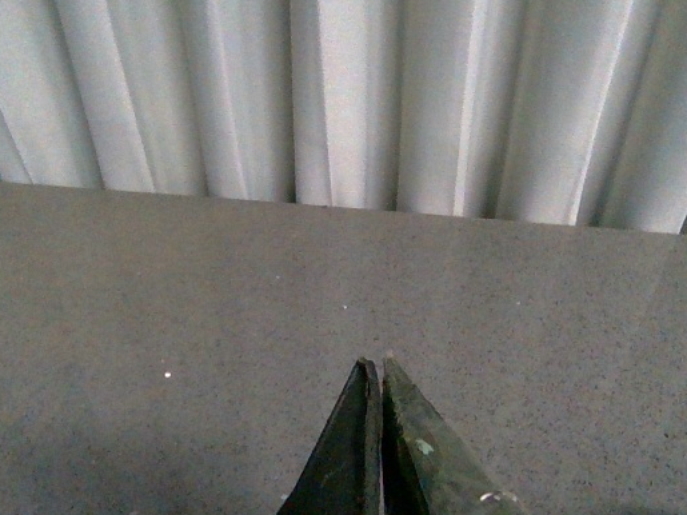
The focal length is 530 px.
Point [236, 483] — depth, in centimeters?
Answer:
34.7cm
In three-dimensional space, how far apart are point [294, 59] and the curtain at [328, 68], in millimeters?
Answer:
42mm
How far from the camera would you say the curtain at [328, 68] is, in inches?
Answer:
22.2in
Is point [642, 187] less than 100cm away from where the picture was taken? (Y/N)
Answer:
Y
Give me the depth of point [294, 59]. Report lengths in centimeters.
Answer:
57.4cm
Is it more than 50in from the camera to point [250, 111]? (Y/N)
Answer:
N
